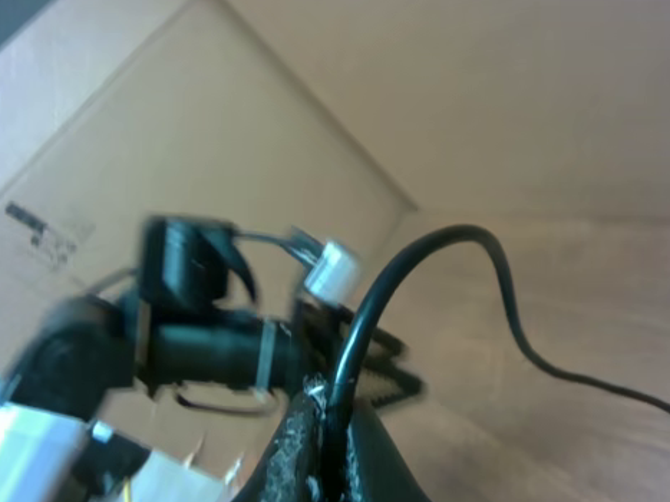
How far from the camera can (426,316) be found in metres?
0.867

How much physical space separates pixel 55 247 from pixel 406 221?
0.737m

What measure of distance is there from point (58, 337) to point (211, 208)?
2.234ft

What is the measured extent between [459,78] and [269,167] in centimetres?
47.3

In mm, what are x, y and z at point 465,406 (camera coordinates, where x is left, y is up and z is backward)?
(-193, -230, -682)

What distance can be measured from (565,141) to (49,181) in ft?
2.770

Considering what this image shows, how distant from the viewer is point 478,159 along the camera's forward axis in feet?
2.620

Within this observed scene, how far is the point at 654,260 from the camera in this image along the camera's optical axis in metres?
0.609

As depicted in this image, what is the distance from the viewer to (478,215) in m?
0.942

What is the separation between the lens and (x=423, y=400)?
74.7 centimetres

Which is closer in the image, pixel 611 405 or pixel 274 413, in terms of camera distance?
pixel 611 405

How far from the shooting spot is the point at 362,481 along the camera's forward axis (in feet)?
0.204

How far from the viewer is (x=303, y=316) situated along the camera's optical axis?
14.18 inches

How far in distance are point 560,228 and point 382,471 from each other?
79.4 centimetres

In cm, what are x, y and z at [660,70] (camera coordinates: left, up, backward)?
(-33.6, 18.6, -46.7)

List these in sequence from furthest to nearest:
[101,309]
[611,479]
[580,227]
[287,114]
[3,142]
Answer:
[287,114], [3,142], [580,227], [611,479], [101,309]

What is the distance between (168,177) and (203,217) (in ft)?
0.333

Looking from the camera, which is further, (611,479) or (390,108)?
(390,108)

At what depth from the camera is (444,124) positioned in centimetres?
78.0

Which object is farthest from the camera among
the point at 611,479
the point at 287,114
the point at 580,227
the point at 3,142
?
the point at 287,114

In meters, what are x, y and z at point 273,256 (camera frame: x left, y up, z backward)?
(0.135, -0.011, -1.030)

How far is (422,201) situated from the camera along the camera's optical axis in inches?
42.50
